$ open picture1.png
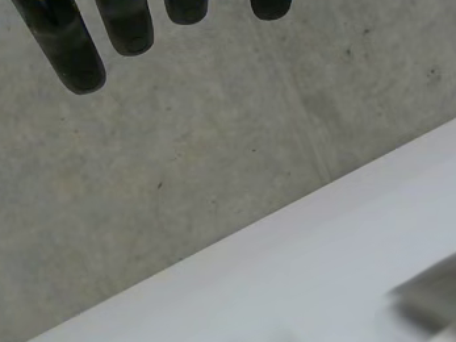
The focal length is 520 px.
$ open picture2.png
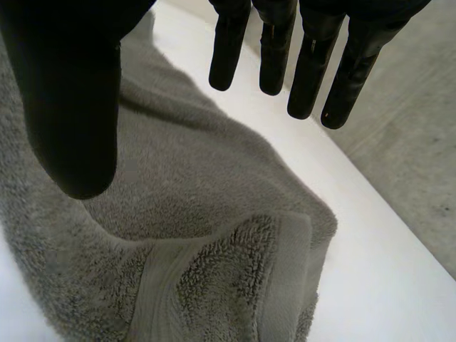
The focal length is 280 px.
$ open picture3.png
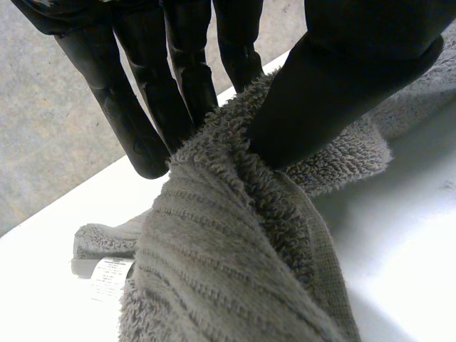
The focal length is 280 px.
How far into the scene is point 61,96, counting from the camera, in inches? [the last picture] Looks like 25.1in.
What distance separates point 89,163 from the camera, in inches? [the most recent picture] The camera is 27.4in from point 89,163.
